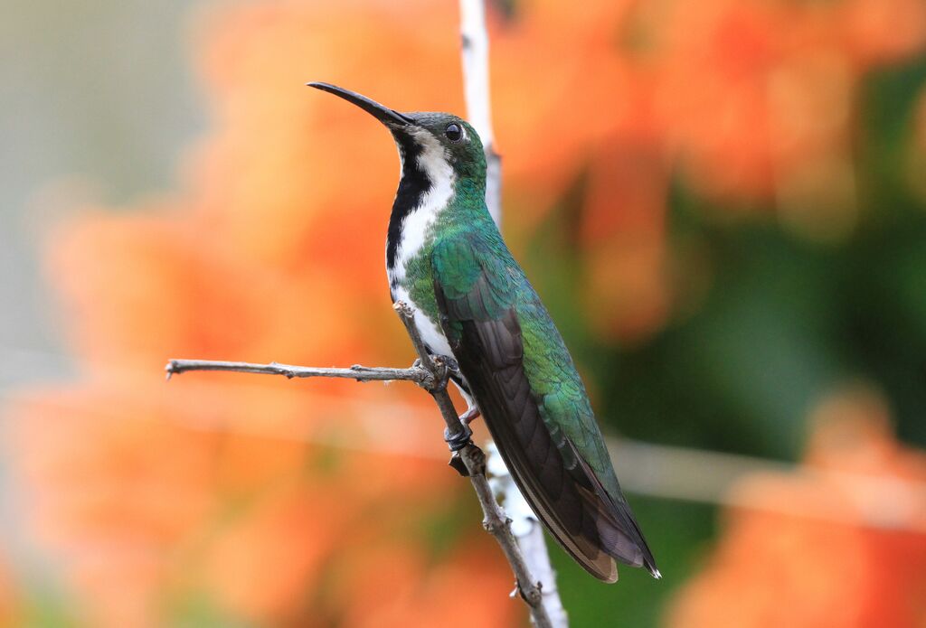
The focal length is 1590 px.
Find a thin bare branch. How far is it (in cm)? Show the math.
Position in the image: (307, 370)
Edge pixels: (167, 365), (432, 377)
Apparent size = sqrt((432 - 167)^2 + (377 - 365)^2) = 265 px
Physical size: about 4.6 cm
Distance = focal length * physical size / apparent size = 1590 * 4.6 / 265 = 27.6 cm
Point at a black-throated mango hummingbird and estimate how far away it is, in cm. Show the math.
Position in the image: (498, 338)
Edge pixels: (357, 93), (617, 575)
Apparent size = sqrt((617 - 357)^2 + (575 - 93)^2) = 548 px
Physical size: about 11.8 cm
Distance = focal length * physical size / apparent size = 1590 * 11.8 / 548 = 34.2 cm
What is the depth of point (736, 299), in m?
0.405
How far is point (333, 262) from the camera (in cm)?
40.0
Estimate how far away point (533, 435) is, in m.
0.330
